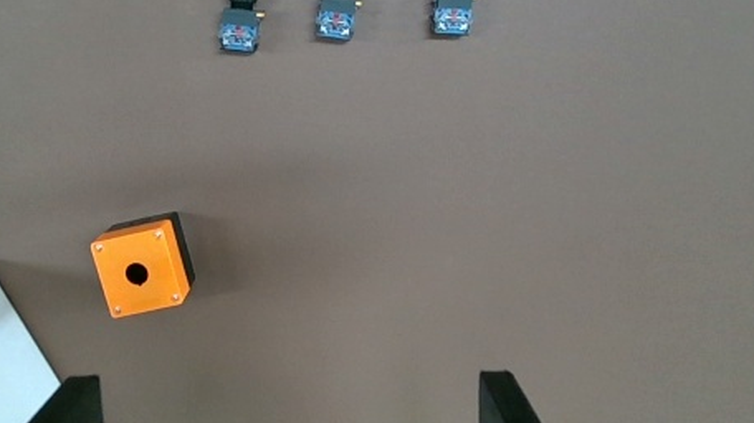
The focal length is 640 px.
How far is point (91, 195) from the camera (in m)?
0.657
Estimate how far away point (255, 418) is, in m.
0.700
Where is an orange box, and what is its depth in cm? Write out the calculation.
Pixel: (143, 263)
Endpoints: (99, 276), (189, 254)
Apparent size = √((189 − 99)² + (276 − 254)²) = 93 px
Actual size ≈ 8.6 cm
Distance from the camera = focal length × actual size / apparent size = 640 × 8.6 / 93 = 59.2 cm
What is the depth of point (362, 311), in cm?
67.8
